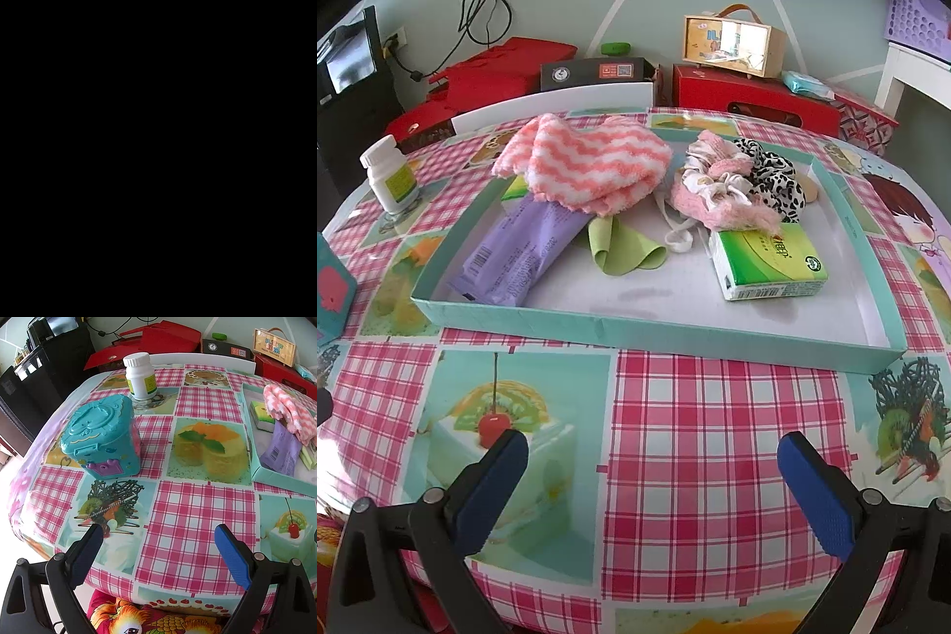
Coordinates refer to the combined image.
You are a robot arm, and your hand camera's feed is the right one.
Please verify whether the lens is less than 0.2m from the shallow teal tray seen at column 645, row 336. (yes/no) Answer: Yes.
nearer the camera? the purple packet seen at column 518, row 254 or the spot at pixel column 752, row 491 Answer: The spot at pixel column 752, row 491.
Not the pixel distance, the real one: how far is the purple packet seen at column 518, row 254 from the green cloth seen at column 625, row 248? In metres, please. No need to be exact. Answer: ~0.07m.
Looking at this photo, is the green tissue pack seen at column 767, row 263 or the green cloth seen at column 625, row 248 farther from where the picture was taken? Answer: The green cloth.
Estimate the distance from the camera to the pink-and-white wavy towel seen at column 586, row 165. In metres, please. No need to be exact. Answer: ~0.17m.
